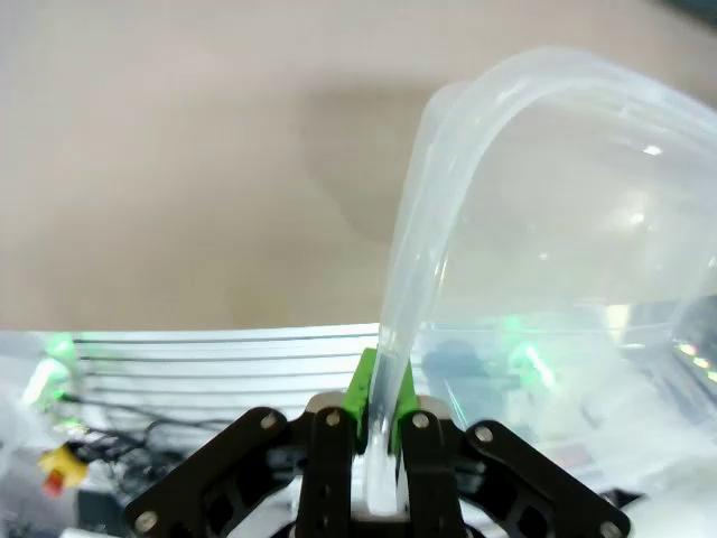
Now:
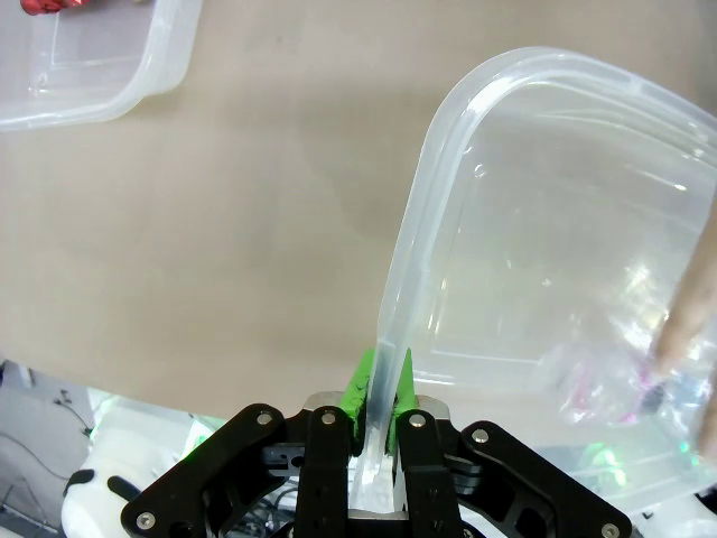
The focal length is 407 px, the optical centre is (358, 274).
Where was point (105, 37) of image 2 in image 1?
out of view
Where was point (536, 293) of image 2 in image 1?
[191, 99]
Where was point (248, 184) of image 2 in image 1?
out of view
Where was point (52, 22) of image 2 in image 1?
out of view
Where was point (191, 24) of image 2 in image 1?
out of view
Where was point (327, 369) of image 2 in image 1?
[36, 253]
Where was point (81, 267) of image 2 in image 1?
out of view
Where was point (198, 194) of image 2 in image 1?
out of view
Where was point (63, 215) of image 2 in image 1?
out of view
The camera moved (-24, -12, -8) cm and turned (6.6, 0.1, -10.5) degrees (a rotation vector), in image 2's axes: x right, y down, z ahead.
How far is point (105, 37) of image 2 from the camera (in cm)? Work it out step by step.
Same point in image 1: out of view, so can't triangulate
Depth ≈ 23.9 cm
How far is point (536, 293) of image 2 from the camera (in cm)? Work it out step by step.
Same point in image 1: (191, 99)
Lens distortion: too large to triangulate
Depth ≈ 32.5 cm
